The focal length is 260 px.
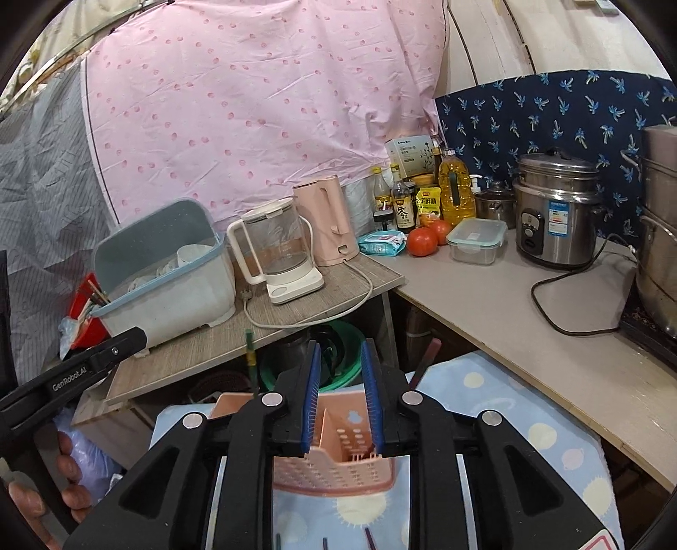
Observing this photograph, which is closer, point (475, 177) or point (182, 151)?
point (182, 151)

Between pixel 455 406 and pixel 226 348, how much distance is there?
450 mm

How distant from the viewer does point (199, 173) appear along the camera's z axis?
0.661 metres

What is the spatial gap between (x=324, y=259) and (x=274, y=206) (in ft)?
0.744

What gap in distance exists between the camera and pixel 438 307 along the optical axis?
1.659 feet

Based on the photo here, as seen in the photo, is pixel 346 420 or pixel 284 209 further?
pixel 284 209

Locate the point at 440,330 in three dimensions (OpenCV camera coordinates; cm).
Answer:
(29.8, 13.7, 73.7)

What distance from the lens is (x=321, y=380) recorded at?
75.3 cm

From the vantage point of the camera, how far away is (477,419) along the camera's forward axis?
0.202 ft

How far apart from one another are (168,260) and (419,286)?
73.2 centimetres

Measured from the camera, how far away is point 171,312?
0.519m

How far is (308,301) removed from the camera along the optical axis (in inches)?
23.58

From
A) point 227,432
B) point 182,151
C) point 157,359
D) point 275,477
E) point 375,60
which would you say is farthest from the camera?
point 375,60

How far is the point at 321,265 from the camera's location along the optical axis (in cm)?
75.1

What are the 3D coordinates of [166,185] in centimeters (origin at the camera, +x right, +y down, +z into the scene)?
(-53.3, -30.3, 63.0)

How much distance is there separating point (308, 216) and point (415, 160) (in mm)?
563

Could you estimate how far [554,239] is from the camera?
0.441 m
